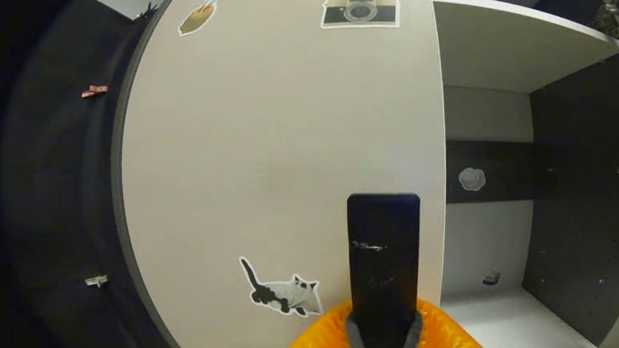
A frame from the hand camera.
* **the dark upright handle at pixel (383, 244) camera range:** 10.1 cm
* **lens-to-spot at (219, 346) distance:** 17.2 cm
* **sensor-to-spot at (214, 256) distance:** 16.3 cm
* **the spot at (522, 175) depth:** 33.2 cm
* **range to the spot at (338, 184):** 13.7 cm
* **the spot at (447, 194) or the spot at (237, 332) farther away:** the spot at (447, 194)
